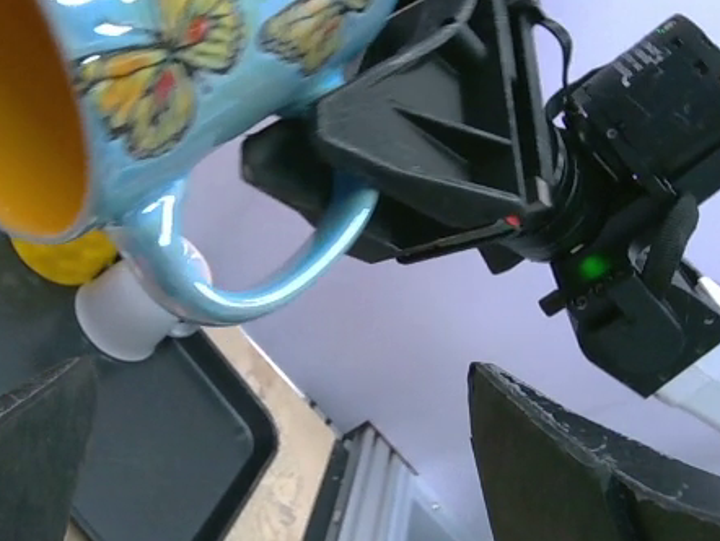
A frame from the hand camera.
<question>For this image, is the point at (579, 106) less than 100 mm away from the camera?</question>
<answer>no</answer>
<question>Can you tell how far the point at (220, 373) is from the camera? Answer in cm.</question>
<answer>62.1 cm</answer>
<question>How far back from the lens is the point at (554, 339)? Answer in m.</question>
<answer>0.716 m</answer>
